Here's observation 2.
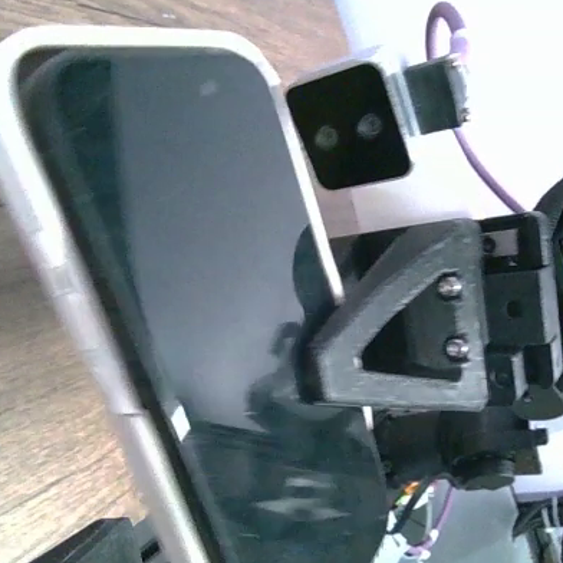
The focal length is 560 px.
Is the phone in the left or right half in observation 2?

Left.

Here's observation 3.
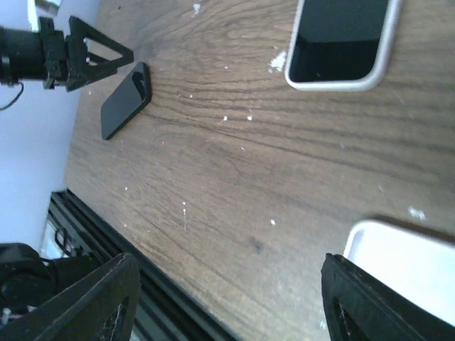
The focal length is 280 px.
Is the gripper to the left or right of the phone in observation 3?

Left.

